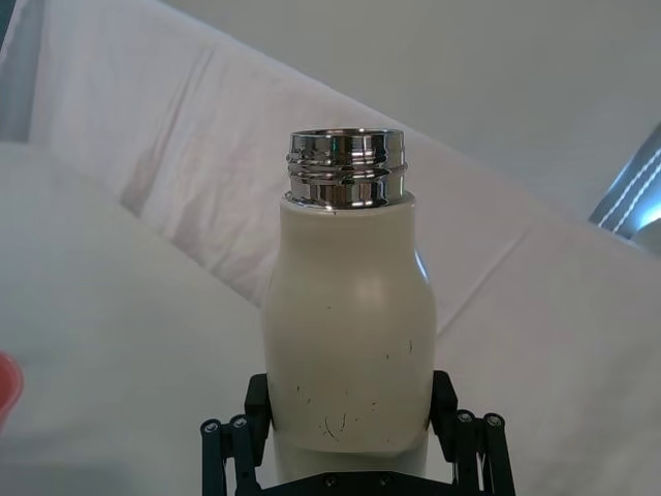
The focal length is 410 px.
[request] Give the pixel coordinates of the thermos.
[reply] (x=348, y=331)
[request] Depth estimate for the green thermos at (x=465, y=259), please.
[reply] This photo doesn't show any green thermos.
[request] Measure how far the point at (x=5, y=261) and the point at (x=620, y=312) are from each other.
[reply] roughly 66.6 centimeters
[request] Can you measure the point at (x=261, y=187) to the point at (x=620, y=42)?
[reply] roughly 58.5 centimeters
